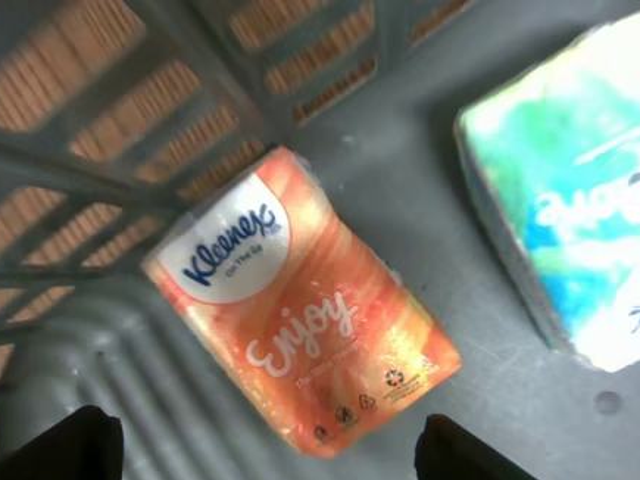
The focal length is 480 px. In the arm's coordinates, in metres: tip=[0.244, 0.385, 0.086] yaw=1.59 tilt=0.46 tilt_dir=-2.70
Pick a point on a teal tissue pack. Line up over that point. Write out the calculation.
Teal tissue pack: pixel (598, 140)
Spot straight below the gripper: (288, 385)
Gap right in the picture ≈ 0.070 m
Gap up in the picture ≈ 0.063 m
Picture right, in the arm's axes = (cos(yaw), sin(yaw)) = (cos(1.59), sin(1.59)) = (-0.019, 1.000)
Picture up, in the arm's axes = (-sin(yaw), cos(yaw)) = (-1.000, -0.019)
Move = gap right × picture right + gap up × picture up = 0.070 × (-0.019, 1.000) + 0.063 × (-1.000, -0.019) = (-0.064, 0.069) m
Target = tip + move = (0.244, 0.385) + (-0.064, 0.069) = (0.180, 0.454) m
Distance to move = √((-0.064)² + 0.069²) = 0.094 m
Lined up to begin with (within 0.02 m)? 0.094 ≥ 0.02, so no
